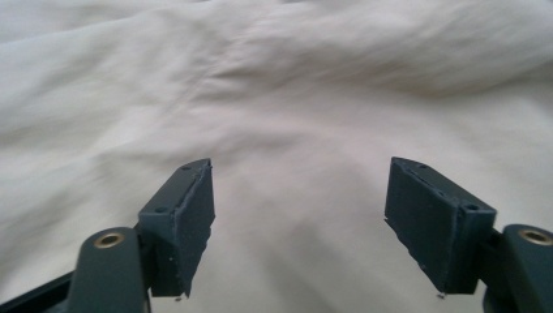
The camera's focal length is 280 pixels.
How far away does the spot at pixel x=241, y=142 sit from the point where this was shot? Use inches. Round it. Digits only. 6
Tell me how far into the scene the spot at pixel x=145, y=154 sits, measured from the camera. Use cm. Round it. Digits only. 15
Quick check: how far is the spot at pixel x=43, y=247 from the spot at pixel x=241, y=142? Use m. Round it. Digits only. 0.10
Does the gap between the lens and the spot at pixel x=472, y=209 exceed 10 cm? no
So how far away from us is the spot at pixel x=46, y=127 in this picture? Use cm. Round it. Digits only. 15
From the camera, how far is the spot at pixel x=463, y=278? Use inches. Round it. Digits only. 3
